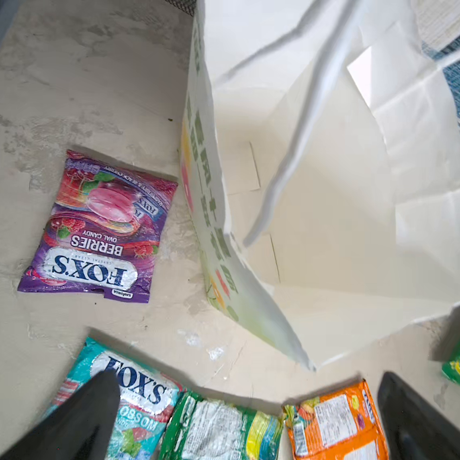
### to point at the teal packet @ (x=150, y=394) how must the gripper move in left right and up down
Left: 10.8 centimeters and down: 20.6 centimeters

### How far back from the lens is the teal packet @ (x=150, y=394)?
31.0 centimeters

